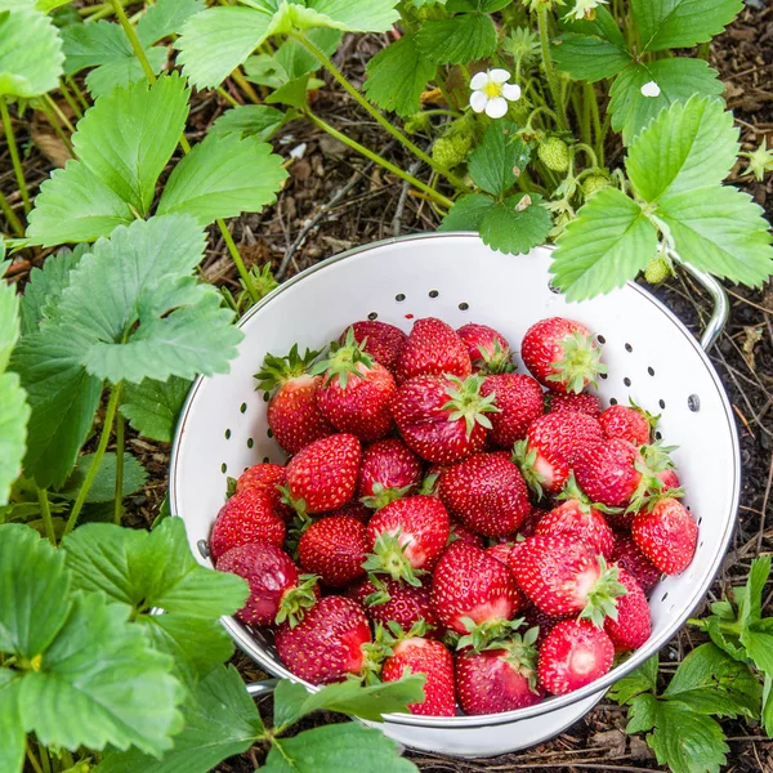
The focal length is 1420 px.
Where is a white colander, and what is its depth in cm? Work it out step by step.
Position in the image: (510, 311)
Edges: (197, 380), (738, 477)
Apparent size = √((738 - 197)² + (477 - 380)²) = 550 px
Real size ≈ 24.5 cm
Depth = focal length × real size / apparent size = 1420 × 24.5 / 550 = 63.3 cm
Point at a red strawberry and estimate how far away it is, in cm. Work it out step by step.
Position in the image: (566, 577)
Edges: (513, 552), (616, 602)
Apparent size = √((616 - 513)² + (602 - 552)²) = 114 px
Real size ≈ 4.6 cm
Depth = focal length × real size / apparent size = 1420 × 4.6 / 114 = 57.3 cm
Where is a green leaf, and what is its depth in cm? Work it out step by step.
Position in the image: (147, 305)
Edges: (94, 245), (209, 372)
Apparent size = √((209 - 94)² + (372 - 245)²) = 171 px
Real size ≈ 6.3 cm
Depth = focal length × real size / apparent size = 1420 × 6.3 / 171 = 52.3 cm
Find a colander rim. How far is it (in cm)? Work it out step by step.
Position in the image: (548, 702)
Edges: (181, 416), (702, 598)
Apparent size = √((702 - 181)² + (598 - 416)²) = 552 px
Real size ≈ 20.5 cm
Depth = focal length × real size / apparent size = 1420 × 20.5 / 552 = 52.7 cm
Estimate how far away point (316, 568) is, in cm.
60.6
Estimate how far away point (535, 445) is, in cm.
62.5
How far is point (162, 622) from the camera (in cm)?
49.0
